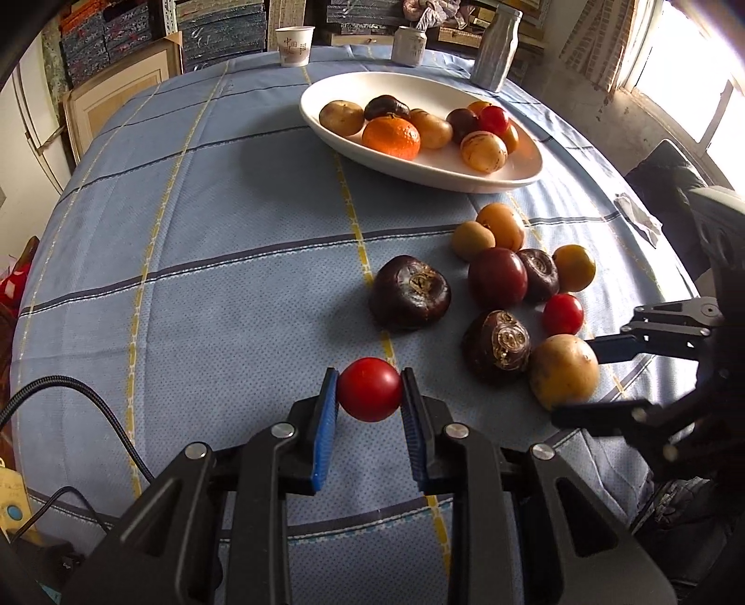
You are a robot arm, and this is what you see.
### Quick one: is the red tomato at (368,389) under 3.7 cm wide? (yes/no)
yes

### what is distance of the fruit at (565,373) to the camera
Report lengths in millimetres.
Roughly 120 mm from the viewpoint.

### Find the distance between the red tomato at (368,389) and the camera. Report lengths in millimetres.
106 mm, roughly.

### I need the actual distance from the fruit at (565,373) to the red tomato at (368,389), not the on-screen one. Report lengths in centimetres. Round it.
Just about 10 cm.

